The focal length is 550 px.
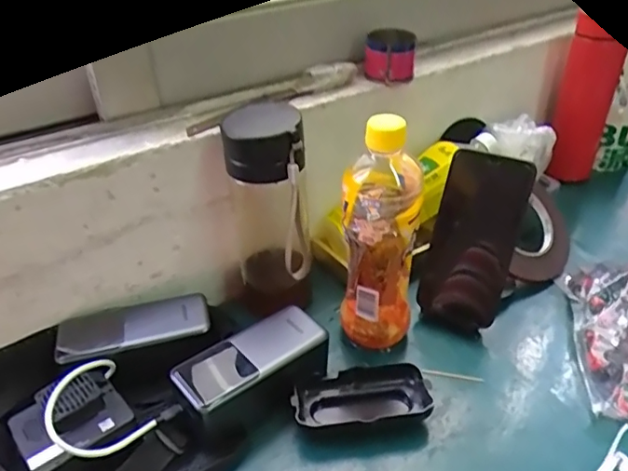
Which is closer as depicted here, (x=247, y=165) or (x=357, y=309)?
(x=247, y=165)

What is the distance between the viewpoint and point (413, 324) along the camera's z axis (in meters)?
0.54

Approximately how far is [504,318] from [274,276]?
0.764 feet

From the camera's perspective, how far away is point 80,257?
1.572 feet

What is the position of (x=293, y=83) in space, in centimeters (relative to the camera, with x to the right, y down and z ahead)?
(-2.0, -14.8, 53.3)

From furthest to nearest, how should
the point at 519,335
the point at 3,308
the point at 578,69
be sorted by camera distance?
the point at 578,69 → the point at 519,335 → the point at 3,308

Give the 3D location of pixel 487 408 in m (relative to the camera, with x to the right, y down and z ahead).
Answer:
(0.146, 0.146, 0.462)

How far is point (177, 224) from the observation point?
1.645ft

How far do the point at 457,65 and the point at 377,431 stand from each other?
40.3 centimetres

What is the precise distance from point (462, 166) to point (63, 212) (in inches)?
14.03

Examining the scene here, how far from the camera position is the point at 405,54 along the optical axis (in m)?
0.55

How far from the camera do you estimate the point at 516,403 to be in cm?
46.5

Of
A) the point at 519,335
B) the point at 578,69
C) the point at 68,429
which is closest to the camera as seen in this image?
the point at 68,429

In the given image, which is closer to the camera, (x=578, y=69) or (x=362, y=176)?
(x=362, y=176)

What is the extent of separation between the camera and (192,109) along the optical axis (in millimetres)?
487

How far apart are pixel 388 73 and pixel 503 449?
0.36 meters

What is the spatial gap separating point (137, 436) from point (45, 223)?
192 millimetres

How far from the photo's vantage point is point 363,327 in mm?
498

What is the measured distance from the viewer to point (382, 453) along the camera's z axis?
43.2 cm

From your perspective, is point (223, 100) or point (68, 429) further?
point (223, 100)

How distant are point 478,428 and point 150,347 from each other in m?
0.28

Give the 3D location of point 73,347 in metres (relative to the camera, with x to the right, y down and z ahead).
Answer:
(-0.209, 0.097, 0.475)

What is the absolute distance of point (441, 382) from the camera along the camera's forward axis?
0.48 metres
